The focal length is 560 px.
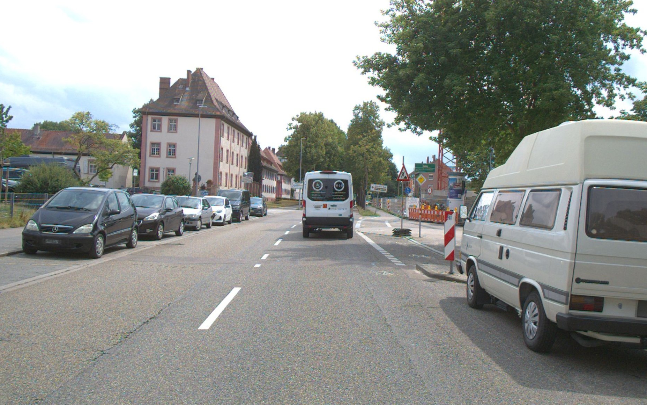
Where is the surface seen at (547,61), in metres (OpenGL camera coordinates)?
(6.93, 4.16, -17.33)

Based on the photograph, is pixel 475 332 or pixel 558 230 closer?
pixel 558 230

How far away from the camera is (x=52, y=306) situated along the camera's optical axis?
7730 mm

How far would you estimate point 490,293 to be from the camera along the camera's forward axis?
8.23 meters

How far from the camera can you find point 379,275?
1152cm

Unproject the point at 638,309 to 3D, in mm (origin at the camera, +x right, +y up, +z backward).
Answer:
(3040, -982, -5391)

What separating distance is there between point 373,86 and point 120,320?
14.7m

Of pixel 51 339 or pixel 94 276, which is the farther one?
pixel 94 276

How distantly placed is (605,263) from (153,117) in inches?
3102

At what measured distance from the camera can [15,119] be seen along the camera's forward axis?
77.5 feet

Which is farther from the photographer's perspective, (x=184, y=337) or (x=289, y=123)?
(x=289, y=123)

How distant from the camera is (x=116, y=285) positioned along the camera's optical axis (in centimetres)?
974

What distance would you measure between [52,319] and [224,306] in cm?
217

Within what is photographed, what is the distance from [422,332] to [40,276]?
7.27 meters

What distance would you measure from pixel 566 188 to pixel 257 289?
5279mm

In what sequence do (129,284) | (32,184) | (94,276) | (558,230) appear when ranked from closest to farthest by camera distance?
(558,230) < (129,284) < (94,276) < (32,184)

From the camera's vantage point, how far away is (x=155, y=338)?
6197 millimetres

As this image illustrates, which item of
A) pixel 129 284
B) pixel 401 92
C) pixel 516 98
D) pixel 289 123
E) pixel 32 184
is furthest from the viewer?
pixel 289 123

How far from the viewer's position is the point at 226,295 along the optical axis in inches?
351

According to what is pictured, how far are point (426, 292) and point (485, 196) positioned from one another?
188 centimetres

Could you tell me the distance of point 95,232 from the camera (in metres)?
13.2

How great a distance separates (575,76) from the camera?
17.3 metres

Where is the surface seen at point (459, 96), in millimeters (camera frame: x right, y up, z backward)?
(4857, 3588, -20016)
